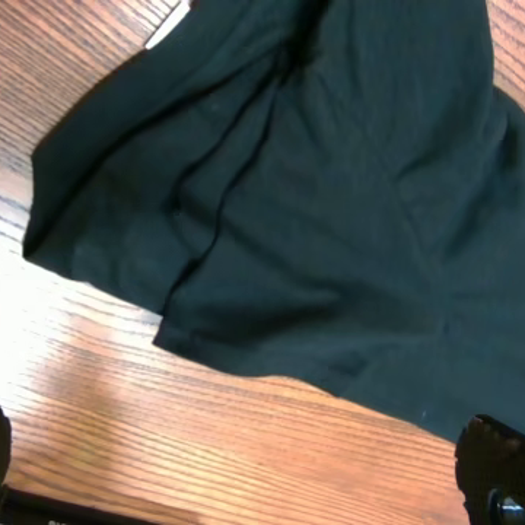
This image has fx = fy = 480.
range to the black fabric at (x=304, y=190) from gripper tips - 17 cm
